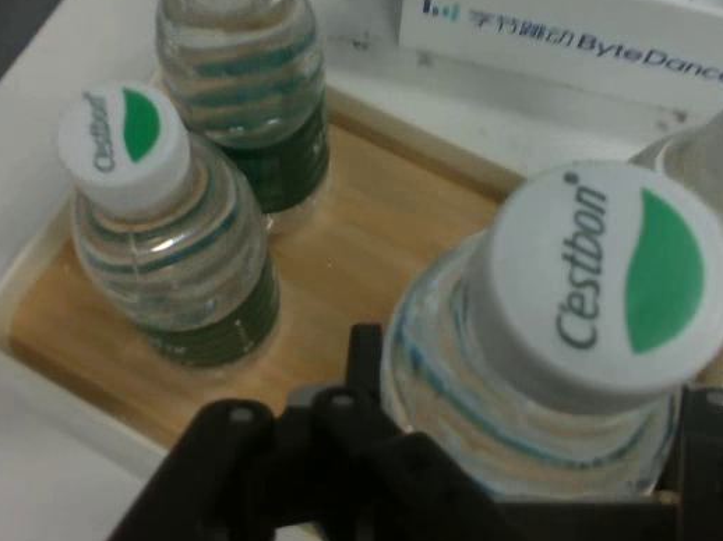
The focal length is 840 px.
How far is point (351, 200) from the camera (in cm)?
41.3
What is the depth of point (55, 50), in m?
0.447
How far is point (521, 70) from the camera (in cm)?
43.3
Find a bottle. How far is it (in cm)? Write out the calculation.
Position in the image: (170, 241)
Edge pixels: (97, 288), (229, 163)
Size in the image = √((229 - 97)² + (288 - 163)²) = 182 px
Actual size ≈ 5.8 cm
Depth = focal length · actual size / size in the image = 840 · 5.8 / 182 = 26.8 cm
